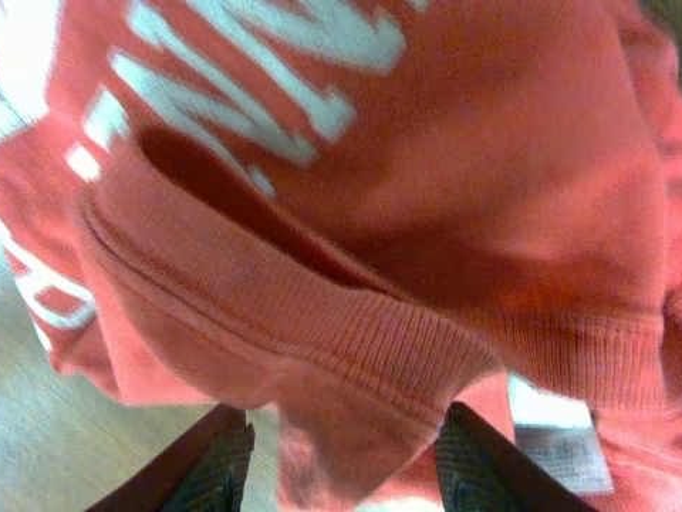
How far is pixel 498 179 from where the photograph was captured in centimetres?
8.8

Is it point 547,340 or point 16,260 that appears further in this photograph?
point 16,260

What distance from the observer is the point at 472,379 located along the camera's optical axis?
0.269 ft

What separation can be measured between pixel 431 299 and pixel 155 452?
20.6cm

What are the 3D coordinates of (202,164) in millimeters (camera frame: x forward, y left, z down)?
(89, 27, -18)

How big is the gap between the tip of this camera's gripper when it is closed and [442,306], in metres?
0.033

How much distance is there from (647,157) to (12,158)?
0.480ft

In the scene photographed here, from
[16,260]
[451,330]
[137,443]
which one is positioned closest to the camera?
[451,330]

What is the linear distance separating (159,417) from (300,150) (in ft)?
0.645

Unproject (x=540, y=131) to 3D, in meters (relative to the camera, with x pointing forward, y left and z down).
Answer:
(0.083, -0.036, -0.023)

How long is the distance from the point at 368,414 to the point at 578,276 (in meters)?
0.052

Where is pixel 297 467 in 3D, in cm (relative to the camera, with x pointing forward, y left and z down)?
(8.2, 0.8, 3.7)

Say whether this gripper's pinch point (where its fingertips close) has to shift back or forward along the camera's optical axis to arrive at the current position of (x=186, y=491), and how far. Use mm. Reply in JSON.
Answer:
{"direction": "back", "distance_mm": 34}

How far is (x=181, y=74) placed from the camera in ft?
0.267

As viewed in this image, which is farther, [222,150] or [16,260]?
[16,260]

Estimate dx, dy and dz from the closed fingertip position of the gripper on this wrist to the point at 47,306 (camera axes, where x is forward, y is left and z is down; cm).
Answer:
(4.0, 8.6, -2.0)

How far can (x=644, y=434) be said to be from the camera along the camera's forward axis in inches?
4.15

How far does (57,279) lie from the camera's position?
12.9 centimetres

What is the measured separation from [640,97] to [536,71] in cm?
2.7

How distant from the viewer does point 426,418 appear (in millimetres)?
78

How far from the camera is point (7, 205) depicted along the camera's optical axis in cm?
12.1

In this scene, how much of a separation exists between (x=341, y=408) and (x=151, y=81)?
68mm

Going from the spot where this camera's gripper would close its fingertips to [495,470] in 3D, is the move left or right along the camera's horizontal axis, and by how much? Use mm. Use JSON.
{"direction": "right", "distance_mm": 22}

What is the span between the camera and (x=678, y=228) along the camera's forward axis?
9.7 cm

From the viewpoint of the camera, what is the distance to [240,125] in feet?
0.281

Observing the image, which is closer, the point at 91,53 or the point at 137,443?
the point at 91,53

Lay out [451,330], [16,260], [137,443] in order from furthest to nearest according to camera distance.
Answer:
1. [137,443]
2. [16,260]
3. [451,330]
